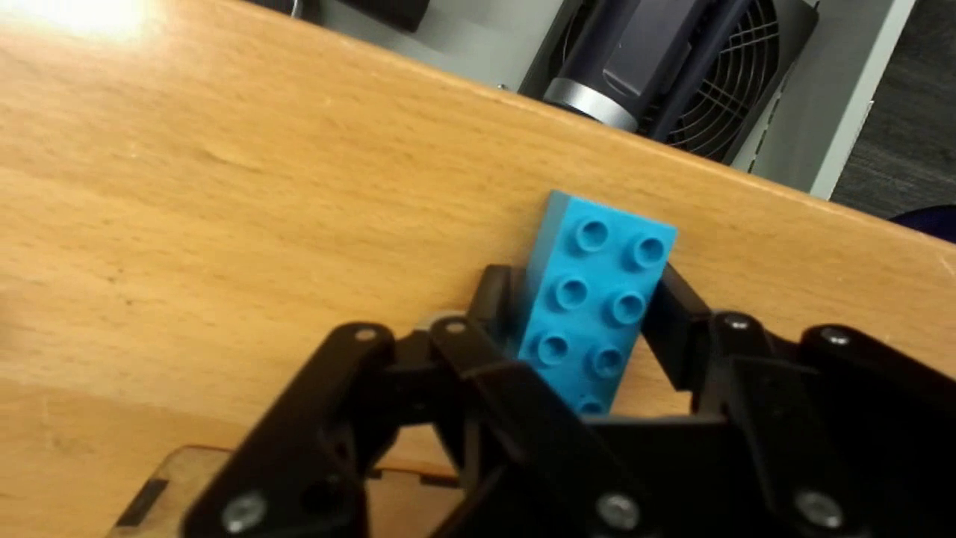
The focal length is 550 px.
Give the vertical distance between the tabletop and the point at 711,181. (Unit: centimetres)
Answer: Approximately 0.0 cm
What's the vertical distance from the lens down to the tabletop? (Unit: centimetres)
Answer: Approximately 15.7 cm
